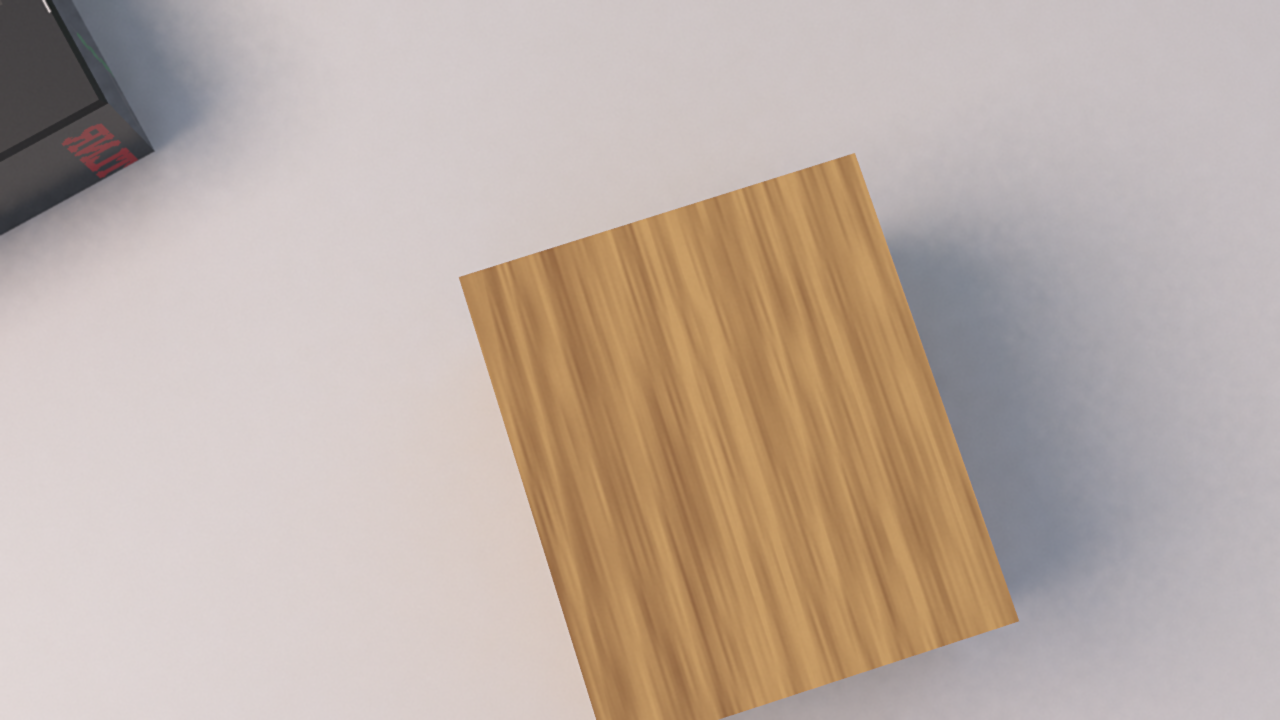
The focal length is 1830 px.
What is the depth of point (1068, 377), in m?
0.265
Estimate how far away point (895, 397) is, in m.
0.219
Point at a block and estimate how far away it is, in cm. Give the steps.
Location: (736, 450)
Endpoints: (664, 212), (813, 688)
Size in the image = √((813 − 664)² + (688 − 212)²) = 499 px
Physical size ≈ 6.0 cm
Depth = focal length × physical size / size in the image = 1830 × 6.0 / 499 = 22.0 cm
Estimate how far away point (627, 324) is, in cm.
22.1
